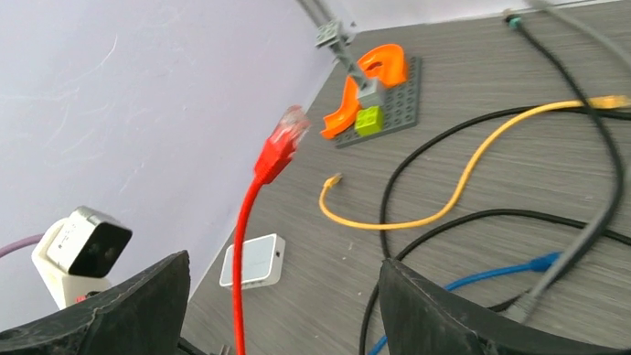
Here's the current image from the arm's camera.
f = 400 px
Input: how far ahead of the gripper tips is the red plug at (281, 145) along its axis
In mm, please.
Output: 61
